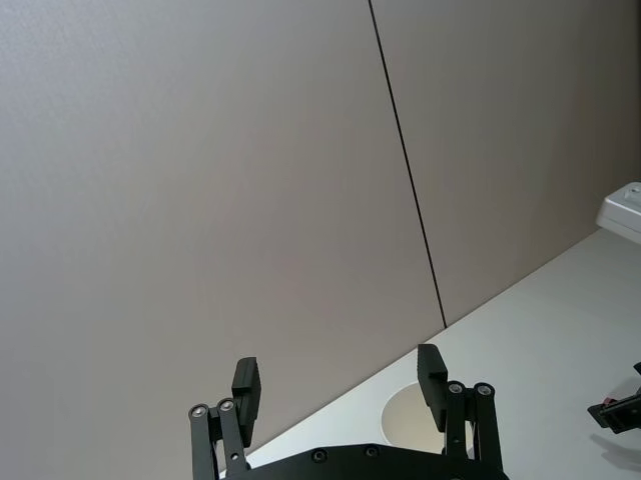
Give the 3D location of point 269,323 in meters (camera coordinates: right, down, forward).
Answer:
(-0.067, 0.111, 0.535)

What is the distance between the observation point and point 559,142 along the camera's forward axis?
745 mm

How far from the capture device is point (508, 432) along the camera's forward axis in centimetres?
42.7

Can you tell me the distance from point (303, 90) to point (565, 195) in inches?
23.36

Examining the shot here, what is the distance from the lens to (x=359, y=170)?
0.557 metres

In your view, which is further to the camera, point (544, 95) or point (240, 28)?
point (544, 95)

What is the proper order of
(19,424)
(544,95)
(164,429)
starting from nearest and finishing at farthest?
1. (19,424)
2. (164,429)
3. (544,95)

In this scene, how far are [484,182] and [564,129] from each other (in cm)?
22.7

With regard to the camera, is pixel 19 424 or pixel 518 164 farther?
pixel 518 164

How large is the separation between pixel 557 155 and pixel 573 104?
10.0cm

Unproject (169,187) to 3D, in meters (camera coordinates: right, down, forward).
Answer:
(-0.169, -0.062, 0.444)

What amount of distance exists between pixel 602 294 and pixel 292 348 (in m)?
0.500

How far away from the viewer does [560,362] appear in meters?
0.506

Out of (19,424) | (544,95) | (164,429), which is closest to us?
(19,424)

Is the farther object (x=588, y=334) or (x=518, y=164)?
(x=518, y=164)

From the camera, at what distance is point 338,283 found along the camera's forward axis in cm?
57.6

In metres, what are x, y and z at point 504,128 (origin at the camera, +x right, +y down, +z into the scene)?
(0.317, -0.195, 0.673)

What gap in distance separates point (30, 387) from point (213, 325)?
0.649 ft

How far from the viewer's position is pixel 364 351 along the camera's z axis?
61.7cm

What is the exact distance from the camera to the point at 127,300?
0.444 meters

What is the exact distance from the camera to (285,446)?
0.514m

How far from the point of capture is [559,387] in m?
0.467

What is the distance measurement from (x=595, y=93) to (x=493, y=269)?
411 millimetres
